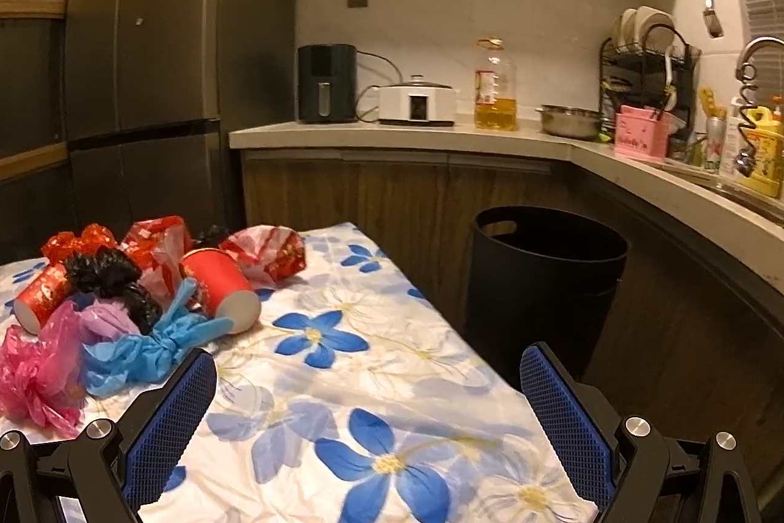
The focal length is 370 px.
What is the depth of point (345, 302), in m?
0.431
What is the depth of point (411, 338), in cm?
36.9
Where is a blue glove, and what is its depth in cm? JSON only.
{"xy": [134, 358], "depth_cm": 26.5}
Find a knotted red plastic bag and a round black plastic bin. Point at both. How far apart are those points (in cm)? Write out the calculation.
Knotted red plastic bag: pixel (270, 253), depth ≈ 43.2 cm
Round black plastic bin: pixel (541, 281), depth ≈ 37.7 cm
Difference in the image plane ≈ 30.9 cm
Depth difference = 43.2 − 37.7 = 5.5 cm
Straight-line distance = √(difference in the image plane² + depth difference²) = √(30.9² + 5.5²) = 31.4 cm
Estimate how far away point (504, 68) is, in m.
1.135
